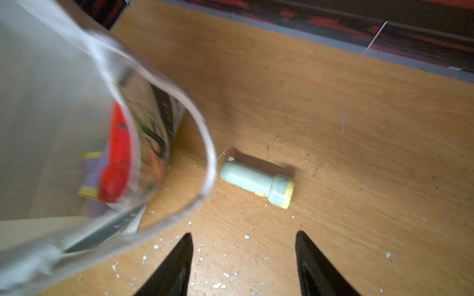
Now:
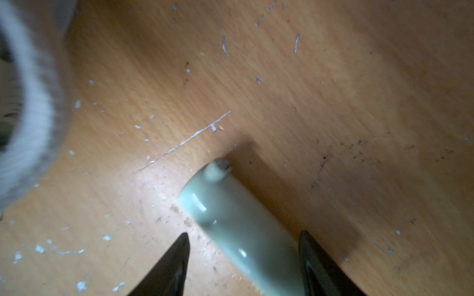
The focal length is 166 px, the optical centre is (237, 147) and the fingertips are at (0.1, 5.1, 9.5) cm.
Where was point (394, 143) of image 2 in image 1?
[287, 132]
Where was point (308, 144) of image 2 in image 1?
[260, 144]
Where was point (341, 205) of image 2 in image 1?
[281, 160]
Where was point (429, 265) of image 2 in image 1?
[324, 168]
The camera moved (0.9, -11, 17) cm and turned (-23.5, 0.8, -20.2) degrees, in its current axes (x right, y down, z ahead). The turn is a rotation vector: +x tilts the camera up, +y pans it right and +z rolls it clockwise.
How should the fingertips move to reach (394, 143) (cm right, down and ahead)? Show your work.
In image 1: (287, 132)
Lens distortion: small
With the camera's turn undone = (287, 132) rotated by (23.5, -0.8, 20.2) degrees = (305, 79)
Shift in x = 305 − 394 = -89 px
Pixels from centre = 305 − 237 = 68 px
Depth = (focal length × move right − pixels from centre × move ahead) ÷ shift = (166 × 0.9 − 68 × 17) ÷ (-89) = (149.4 − 1156) ÷ (-89) = -1006.6 ÷ (-89) = 11.3 cm
Right of the camera = (x − centre x) × depth ÷ focal length = (394 − 237) × 11.3 ÷ 166 = 10.7 cm
Down from the camera = (y − centre y) × depth ÷ focal length = (143 − 147) × 11.3 ÷ 166 = -0.3 cm
From the fingertips = (right, down, depth) − fingertips = (10.7, -0.3, 11.3) − (0.1, 5.1, 9.5) = (10.6, -5.4, 1.8) cm
Between the fingers? no
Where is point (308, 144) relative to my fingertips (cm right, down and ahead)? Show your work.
In image 1: (260, 144)
Lens distortion: small
With the camera's turn undone = (260, 144) rotated by (23.5, -0.8, 20.2) degrees = (272, 82)
Shift in y = 82 − 144 = -62 px
Pixels from centre = 82 − 147 = -65 px
Depth = (focal length × move down − pixels from centre × move ahead) ÷ shift = (166 × (-11) − (-65) × 17) ÷ (-62) = (-1826 − (-1105)) ÷ (-62) = -721 ÷ (-62) = 11.6 cm
Right of the camera = (x − centre x) × depth ÷ focal length = (308 − 237) × 11.6 ÷ 166 = 5.0 cm
Down from the camera = (y − centre y) × depth ÷ focal length = (144 − 147) × 11.6 ÷ 166 = -0.2 cm
From the fingertips = (right, down, depth) − fingertips = (5.0, -0.2, 11.6) − (0.1, 5.1, 9.5) = (4.9, -5.3, 2.1) cm
Between the fingers? no
